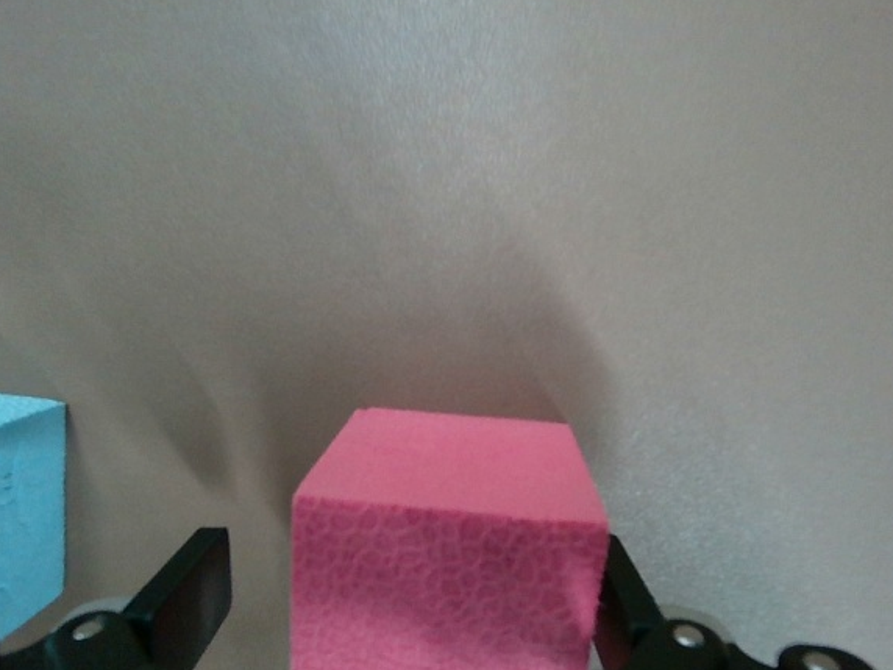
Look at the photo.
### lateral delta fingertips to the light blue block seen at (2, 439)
0.105 meters left, approximately.

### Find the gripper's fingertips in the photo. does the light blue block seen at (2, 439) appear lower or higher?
The light blue block seen at (2, 439) is higher in the photo.

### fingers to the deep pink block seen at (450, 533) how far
It's 0.059 meters.

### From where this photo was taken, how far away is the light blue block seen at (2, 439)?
About 0.155 meters from the camera.

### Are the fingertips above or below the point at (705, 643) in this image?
The fingertips appear above the point at (705, 643) in the image.

